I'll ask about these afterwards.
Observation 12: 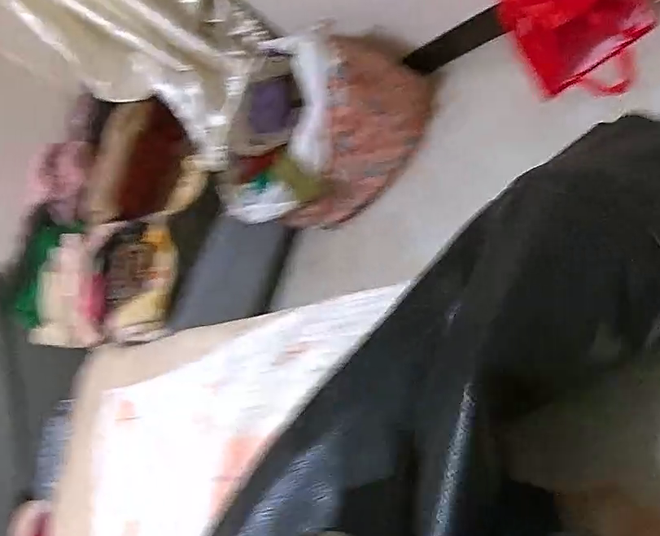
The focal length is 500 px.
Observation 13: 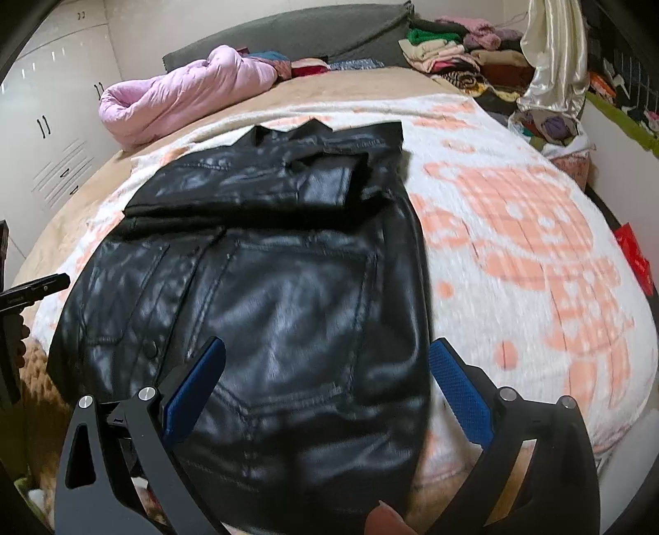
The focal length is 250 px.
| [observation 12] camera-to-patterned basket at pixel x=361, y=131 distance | 104.3 cm. |
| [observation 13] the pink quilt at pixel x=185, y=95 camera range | 76.7 cm. |
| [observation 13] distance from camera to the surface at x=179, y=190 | 30.0 cm. |
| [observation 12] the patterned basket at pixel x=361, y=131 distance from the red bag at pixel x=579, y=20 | 49.9 cm. |
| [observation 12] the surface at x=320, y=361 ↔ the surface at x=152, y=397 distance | 35.4 cm. |
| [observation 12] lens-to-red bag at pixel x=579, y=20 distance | 72.4 cm. |
